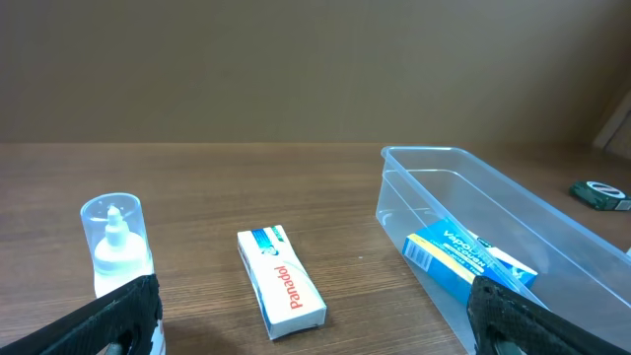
- Measure the sideways offset of the bottle located at (112, 220) from the jaws. [centimeters] Roughly is fine. Just the number. Count right as positive.
= -12
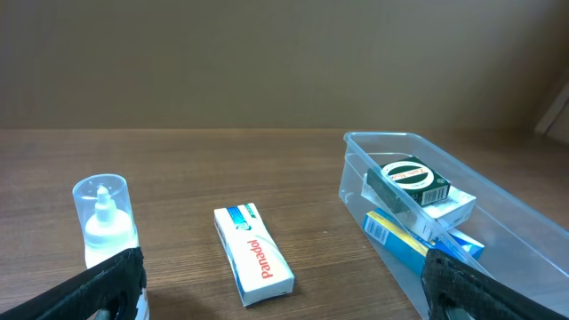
- Measure the sideways offset of the container located at (524, 259) from the jaws. [centimeters] Roughly is fine. Just the number. Use signs: + is right.
= 25
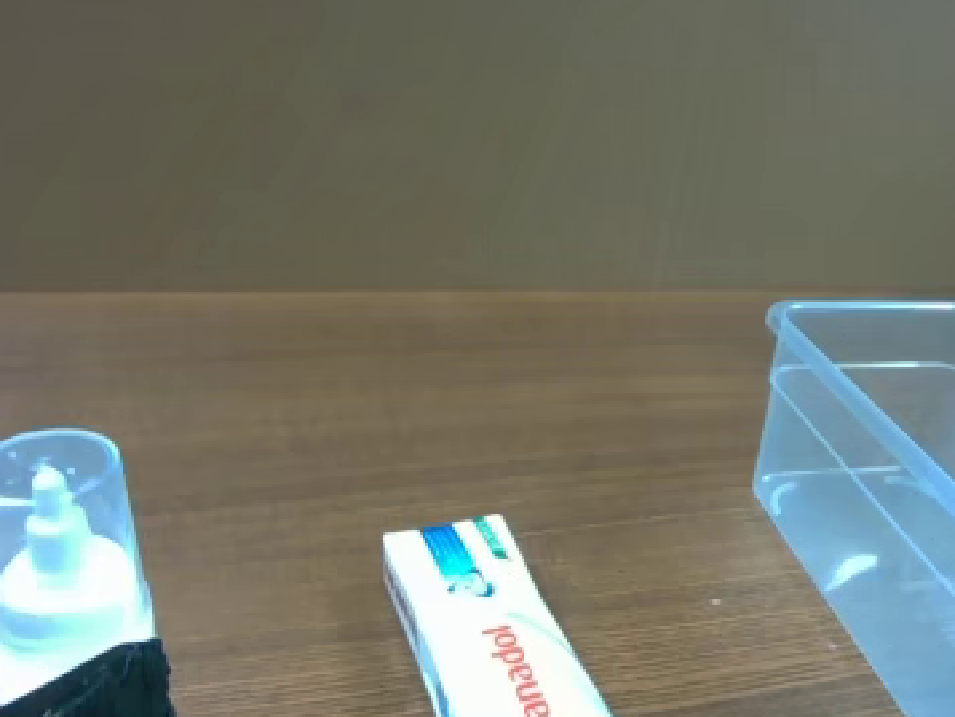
- Measure the sideways offset of the bottle located at (44, 493) from the jaws. [centimeters] Roughly is fine. Just the number. Count right as positive.
= -12
